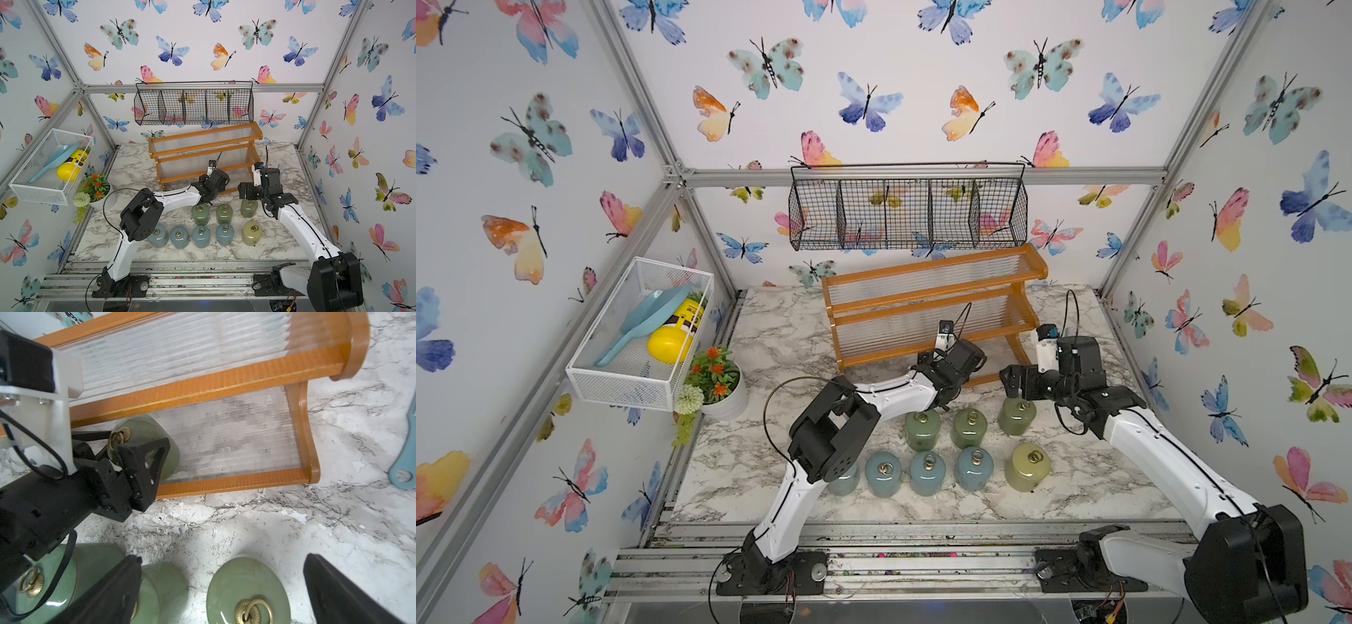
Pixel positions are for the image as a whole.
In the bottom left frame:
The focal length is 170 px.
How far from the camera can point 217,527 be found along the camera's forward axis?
25.8cm

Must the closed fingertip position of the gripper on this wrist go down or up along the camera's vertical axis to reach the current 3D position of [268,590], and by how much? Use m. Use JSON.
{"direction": "down", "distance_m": 0.045}

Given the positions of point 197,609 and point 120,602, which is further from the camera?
point 197,609

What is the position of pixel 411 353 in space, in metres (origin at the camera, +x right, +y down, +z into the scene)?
(0.326, -0.170, 0.257)

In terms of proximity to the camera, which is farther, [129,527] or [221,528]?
[129,527]

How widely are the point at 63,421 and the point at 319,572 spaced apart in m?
0.192

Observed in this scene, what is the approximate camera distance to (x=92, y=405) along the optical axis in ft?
0.556

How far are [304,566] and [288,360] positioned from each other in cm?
13.1

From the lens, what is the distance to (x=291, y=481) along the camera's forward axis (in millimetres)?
225

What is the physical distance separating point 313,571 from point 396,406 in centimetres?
30.4

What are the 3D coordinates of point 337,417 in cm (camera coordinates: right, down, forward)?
(20.3, -7.3, 25.9)

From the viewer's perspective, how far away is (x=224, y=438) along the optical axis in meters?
0.299

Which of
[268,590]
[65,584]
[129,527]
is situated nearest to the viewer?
[268,590]

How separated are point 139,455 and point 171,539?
154 mm

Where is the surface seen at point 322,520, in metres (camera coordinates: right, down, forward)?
(0.152, 0.065, 0.222)

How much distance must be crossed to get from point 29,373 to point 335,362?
0.685 ft

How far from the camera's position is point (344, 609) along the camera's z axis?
63 mm

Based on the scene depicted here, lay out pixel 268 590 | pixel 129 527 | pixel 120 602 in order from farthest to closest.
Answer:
pixel 129 527
pixel 268 590
pixel 120 602

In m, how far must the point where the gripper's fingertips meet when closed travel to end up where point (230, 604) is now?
0.074

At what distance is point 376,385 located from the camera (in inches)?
10.14

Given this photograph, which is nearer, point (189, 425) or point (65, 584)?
point (65, 584)

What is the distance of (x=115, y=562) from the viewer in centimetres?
26.1

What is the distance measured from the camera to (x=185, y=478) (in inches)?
11.60

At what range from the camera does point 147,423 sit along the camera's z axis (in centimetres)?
22.8

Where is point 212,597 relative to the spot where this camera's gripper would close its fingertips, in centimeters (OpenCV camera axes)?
(-0.3, 5.7, 6.0)

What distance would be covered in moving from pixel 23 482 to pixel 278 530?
26.0 centimetres

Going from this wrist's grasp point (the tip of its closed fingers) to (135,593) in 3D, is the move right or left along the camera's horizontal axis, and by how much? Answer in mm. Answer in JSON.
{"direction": "left", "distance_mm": 45}
